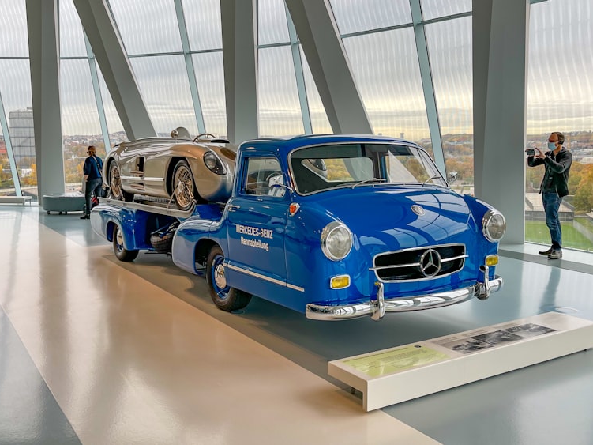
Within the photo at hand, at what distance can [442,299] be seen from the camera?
447 cm

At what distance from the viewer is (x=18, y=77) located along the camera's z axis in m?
17.1

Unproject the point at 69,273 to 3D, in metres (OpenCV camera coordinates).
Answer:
(-2.97, 0.66, 7.50)

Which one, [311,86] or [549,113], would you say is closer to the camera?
[549,113]

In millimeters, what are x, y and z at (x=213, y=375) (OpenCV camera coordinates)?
(-582, 1074, 4088)

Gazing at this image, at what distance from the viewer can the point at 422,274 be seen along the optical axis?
14.9 feet

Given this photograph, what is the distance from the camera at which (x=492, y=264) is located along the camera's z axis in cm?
500

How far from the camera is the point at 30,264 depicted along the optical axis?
8.04 m

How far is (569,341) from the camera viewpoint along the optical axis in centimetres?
452

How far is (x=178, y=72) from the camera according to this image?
51.1 feet

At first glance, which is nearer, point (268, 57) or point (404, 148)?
point (404, 148)

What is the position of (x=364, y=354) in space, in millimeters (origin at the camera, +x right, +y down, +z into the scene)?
(468, 913, 4090)

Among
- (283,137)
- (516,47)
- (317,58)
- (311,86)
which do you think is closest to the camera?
(283,137)

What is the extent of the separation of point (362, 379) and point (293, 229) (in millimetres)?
1345

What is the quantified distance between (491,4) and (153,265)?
604 cm

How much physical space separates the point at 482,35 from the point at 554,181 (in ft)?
7.88

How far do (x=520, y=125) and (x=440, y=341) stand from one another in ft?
18.6

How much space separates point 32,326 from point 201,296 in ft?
5.89

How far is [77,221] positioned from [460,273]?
10561mm

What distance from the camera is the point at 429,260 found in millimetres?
4555

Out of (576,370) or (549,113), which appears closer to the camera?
(576,370)

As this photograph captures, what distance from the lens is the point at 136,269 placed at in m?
7.86

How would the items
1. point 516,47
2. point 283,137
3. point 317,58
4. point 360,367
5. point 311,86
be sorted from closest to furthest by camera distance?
point 360,367
point 283,137
point 516,47
point 317,58
point 311,86
